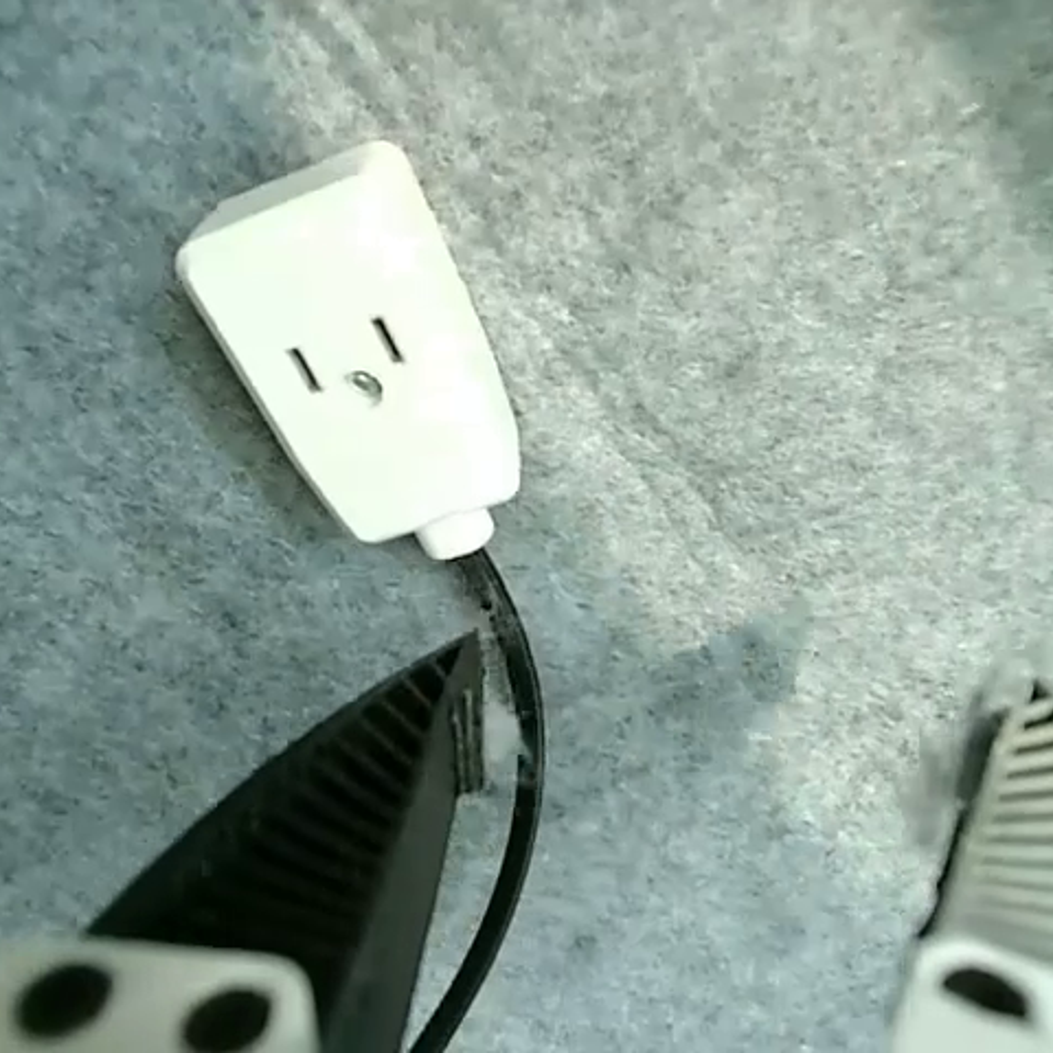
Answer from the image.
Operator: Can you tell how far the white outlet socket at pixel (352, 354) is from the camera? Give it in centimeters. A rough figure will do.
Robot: 13 cm from the camera.
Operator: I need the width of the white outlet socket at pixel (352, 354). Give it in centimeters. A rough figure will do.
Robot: About 3 cm, judging by the image.
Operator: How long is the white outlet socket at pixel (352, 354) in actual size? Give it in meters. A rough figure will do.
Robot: 0.06 m end to end.
